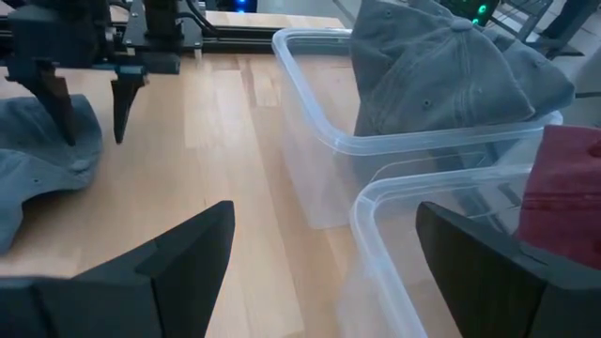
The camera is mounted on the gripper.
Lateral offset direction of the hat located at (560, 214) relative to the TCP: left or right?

right

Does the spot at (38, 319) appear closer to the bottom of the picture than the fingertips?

Yes

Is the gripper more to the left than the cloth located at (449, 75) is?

Yes

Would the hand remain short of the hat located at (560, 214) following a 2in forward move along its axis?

Yes

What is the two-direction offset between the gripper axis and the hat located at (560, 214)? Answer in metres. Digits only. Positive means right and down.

0.154, 0.039

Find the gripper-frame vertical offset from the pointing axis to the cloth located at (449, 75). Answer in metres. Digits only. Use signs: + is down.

-0.040

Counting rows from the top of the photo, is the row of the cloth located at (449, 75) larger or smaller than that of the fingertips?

Smaller

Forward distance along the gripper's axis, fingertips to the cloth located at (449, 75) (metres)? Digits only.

0.173

